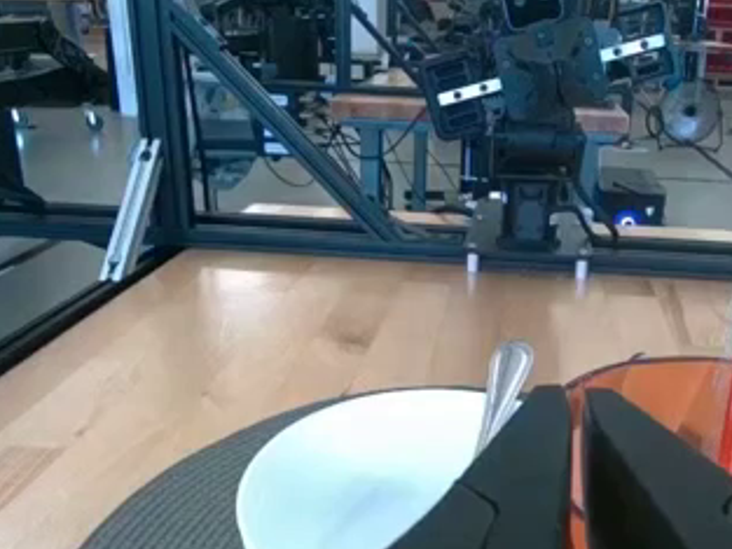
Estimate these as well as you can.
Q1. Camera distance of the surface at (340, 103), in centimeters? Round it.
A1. approx. 186cm

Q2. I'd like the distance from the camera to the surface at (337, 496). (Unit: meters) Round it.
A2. approx. 0.36m

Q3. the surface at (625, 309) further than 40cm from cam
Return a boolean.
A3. true

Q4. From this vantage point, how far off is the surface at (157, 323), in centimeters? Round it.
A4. approx. 67cm

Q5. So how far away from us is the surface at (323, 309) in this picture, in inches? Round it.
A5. approx. 27in

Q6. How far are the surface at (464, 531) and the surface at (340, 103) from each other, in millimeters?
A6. approx. 1853mm

